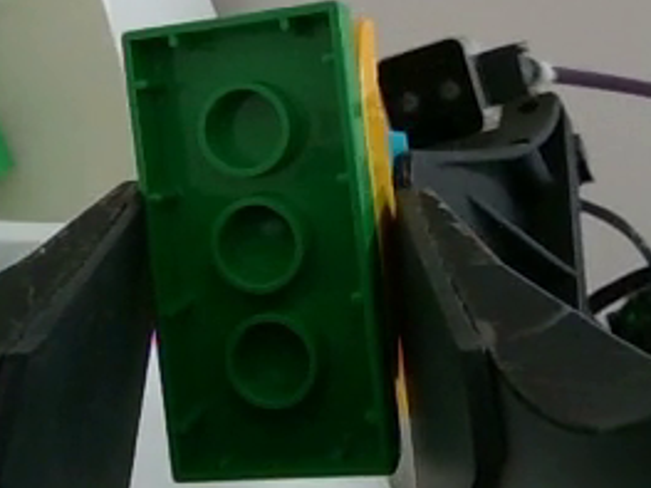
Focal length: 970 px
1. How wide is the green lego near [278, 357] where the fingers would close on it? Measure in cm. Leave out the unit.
3.2
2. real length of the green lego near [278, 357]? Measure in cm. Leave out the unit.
6.5
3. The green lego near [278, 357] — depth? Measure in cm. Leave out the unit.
13.5
